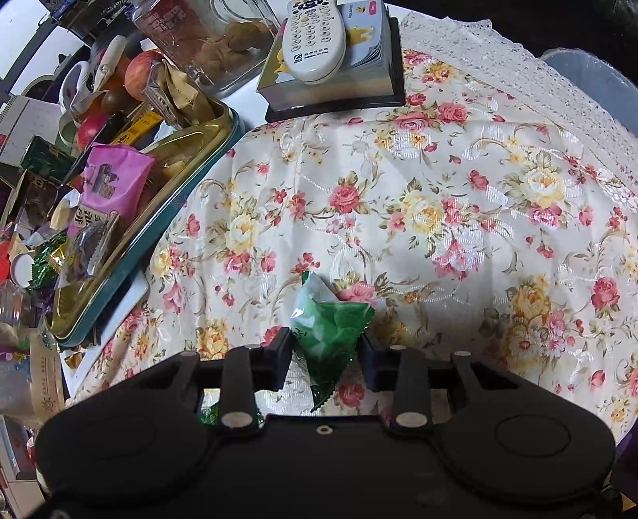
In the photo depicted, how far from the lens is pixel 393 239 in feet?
0.613

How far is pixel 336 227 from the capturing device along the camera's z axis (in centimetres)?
20.1

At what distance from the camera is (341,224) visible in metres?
0.201

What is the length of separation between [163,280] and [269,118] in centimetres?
17.3

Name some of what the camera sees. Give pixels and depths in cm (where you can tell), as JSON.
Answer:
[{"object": "remote", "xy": [314, 40], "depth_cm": 17.6}, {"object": "green snack packet", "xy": [330, 327], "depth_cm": 13.0}, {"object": "teal-rimmed gold tray", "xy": [174, 189], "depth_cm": 21.8}, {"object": "glass jar", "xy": [207, 36]}]

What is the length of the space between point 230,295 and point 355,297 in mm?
94

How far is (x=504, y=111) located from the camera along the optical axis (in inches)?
7.04

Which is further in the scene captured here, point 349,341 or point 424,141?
point 424,141

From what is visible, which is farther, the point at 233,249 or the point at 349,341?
the point at 233,249

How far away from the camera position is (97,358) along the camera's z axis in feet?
0.774

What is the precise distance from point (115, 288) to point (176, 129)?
159 millimetres

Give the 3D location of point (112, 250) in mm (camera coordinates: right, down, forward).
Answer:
(-184, -10, 208)

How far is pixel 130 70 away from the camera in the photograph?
29.2 cm

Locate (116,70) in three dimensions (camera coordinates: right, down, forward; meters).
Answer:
(-0.400, -0.367, 0.370)

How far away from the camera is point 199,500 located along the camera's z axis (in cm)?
3.4

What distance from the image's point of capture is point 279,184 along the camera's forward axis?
0.221 m

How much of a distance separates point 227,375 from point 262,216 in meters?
0.156

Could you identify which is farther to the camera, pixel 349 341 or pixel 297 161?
pixel 297 161
